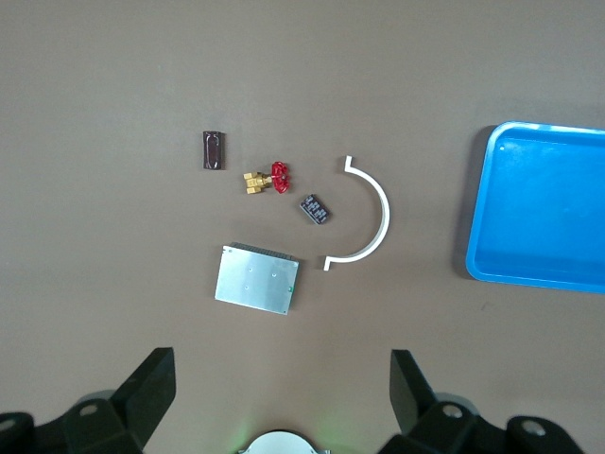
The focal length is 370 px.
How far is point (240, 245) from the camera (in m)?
0.650
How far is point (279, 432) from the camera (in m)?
0.714
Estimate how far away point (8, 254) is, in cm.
67.5
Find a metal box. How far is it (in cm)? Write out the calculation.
Location: (257, 278)
Edges: (219, 269), (294, 286)
Size in pixels = √((294 - 219)² + (286 - 269)²) = 77 px
Physical size ≈ 13.1 cm
Distance = focal length × physical size / size in pixels = 370 × 13.1 / 77 = 62.9 cm
